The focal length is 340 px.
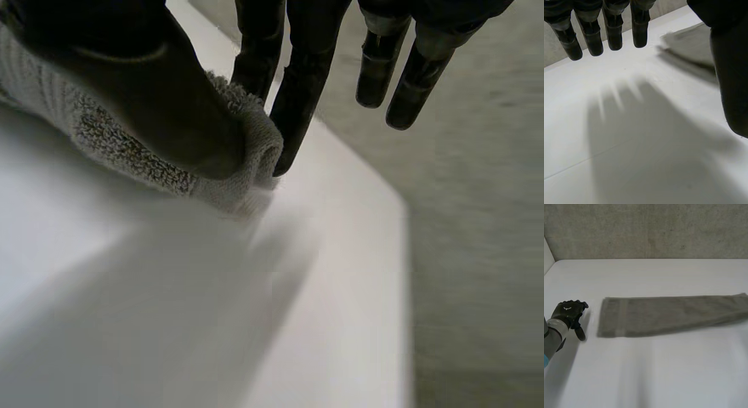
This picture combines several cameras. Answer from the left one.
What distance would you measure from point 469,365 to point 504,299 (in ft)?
0.569

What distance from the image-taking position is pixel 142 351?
179 mm

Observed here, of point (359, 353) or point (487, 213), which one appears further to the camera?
point (487, 213)

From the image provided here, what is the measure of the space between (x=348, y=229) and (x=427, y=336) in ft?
1.504

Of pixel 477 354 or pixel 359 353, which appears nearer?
pixel 359 353

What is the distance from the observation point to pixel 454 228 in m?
0.590

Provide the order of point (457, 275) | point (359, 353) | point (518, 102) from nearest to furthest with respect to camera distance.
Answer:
1. point (359, 353)
2. point (518, 102)
3. point (457, 275)

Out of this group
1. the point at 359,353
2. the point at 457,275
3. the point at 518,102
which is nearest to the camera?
the point at 359,353

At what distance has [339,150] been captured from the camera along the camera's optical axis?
0.556 metres

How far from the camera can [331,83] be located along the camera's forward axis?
583 mm

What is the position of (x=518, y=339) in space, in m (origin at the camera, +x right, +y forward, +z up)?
(0.464, 0.616, -0.257)

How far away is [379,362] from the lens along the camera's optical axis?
0.983 feet

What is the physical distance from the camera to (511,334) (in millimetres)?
618

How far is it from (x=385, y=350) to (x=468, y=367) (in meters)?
0.503

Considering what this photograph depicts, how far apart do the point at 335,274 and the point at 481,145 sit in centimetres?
38.0

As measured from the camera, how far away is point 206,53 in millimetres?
482

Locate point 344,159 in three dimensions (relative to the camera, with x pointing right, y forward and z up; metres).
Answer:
(0.121, 0.538, 0.066)

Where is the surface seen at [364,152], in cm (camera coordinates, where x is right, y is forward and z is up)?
(17.1, 60.2, 8.9)

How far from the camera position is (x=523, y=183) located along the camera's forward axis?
528 millimetres

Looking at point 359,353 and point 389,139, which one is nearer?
point 359,353

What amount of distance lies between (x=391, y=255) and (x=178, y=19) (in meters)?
0.468

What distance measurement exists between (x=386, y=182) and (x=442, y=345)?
0.368m

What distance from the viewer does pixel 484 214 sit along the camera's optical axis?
565mm
